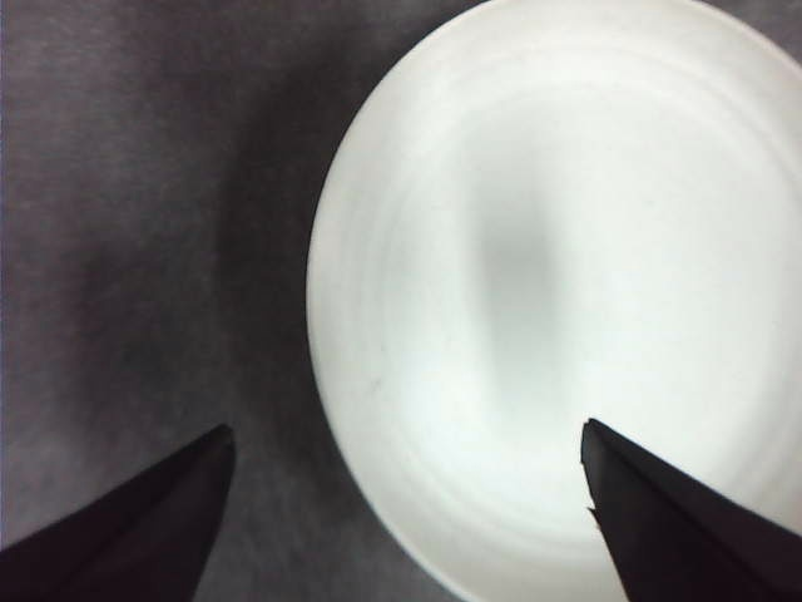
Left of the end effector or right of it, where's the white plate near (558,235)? I'm going with right.
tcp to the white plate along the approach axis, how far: That'd be 8.9 centimetres.
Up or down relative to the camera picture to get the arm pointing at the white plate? Go up to aim at the white plate.
